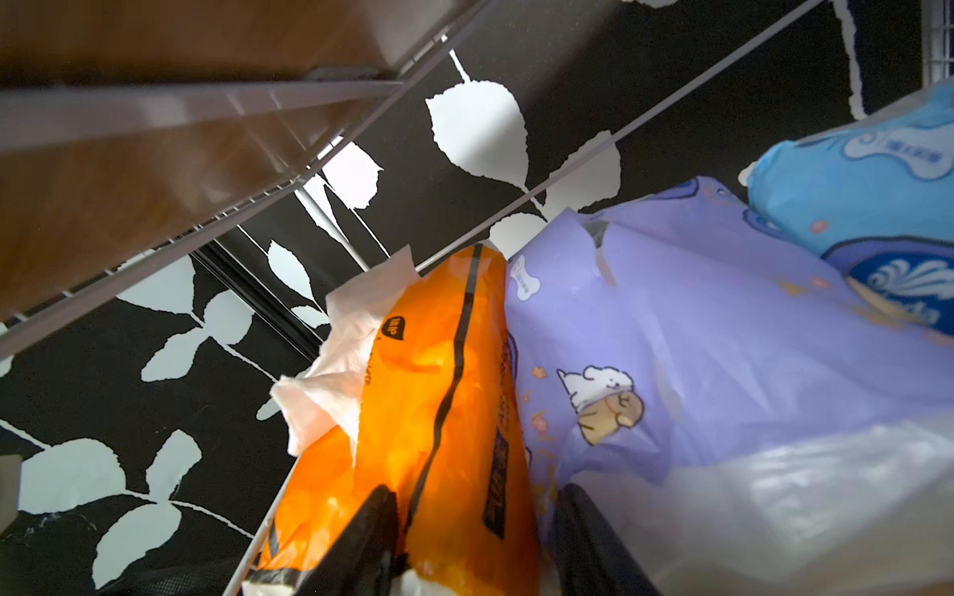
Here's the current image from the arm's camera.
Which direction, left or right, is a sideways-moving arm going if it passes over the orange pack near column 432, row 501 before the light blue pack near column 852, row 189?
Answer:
right
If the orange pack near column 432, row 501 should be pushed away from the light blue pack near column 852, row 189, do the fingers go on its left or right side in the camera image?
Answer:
right
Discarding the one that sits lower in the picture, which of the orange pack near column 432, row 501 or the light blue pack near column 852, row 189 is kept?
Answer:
the light blue pack
